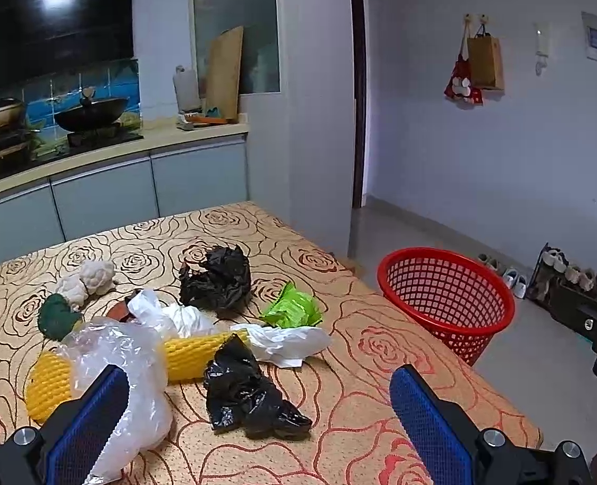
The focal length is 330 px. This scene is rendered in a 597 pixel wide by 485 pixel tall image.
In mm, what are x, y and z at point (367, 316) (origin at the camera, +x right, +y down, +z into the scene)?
(77, 78, 342)

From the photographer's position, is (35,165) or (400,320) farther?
(35,165)

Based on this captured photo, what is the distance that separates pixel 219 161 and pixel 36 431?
122.2 cm

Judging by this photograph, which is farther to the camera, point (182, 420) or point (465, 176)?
point (465, 176)

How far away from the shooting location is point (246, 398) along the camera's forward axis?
0.202 m

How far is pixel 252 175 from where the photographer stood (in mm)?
1275

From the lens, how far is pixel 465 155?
1880 millimetres

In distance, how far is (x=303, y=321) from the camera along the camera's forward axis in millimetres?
311

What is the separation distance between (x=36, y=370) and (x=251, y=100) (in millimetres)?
1136

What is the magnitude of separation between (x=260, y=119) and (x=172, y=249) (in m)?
0.800

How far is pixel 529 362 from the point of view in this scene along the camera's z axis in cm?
108.9

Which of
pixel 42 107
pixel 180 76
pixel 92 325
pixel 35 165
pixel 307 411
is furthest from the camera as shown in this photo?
pixel 180 76

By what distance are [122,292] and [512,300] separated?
52.6 centimetres

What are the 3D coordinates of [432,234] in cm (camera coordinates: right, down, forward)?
(97.4, -7.6, 222.0)

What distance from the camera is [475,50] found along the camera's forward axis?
4.833 ft

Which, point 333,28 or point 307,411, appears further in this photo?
point 333,28

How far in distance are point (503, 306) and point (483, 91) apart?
1.825 meters

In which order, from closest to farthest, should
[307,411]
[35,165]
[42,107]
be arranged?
1. [307,411]
2. [35,165]
3. [42,107]

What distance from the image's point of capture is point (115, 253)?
0.463 m

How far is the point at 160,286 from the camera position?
0.380 metres

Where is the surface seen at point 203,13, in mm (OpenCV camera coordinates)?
(-412, -1144, 1264)

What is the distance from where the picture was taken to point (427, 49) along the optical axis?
1807 millimetres

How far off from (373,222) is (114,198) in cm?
182.7
